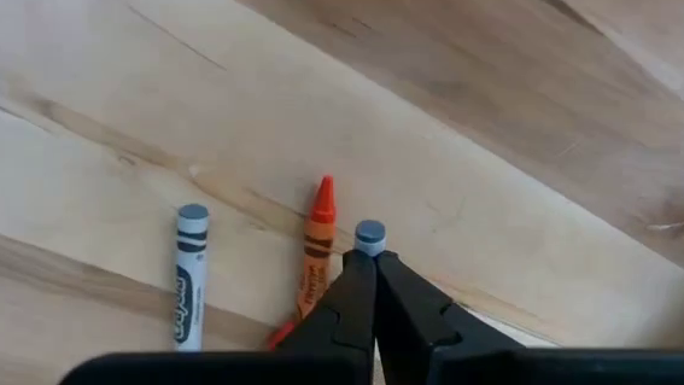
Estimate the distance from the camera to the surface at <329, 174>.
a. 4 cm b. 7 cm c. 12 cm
c. 12 cm
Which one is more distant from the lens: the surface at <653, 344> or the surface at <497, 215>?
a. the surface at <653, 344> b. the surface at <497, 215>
a. the surface at <653, 344>
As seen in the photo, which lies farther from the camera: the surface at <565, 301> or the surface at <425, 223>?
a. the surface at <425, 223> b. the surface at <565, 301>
b. the surface at <565, 301>
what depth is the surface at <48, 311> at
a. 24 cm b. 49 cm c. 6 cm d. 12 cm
d. 12 cm
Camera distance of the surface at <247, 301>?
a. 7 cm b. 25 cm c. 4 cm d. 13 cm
d. 13 cm
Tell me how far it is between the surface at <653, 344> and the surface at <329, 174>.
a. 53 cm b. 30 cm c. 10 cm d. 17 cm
d. 17 cm
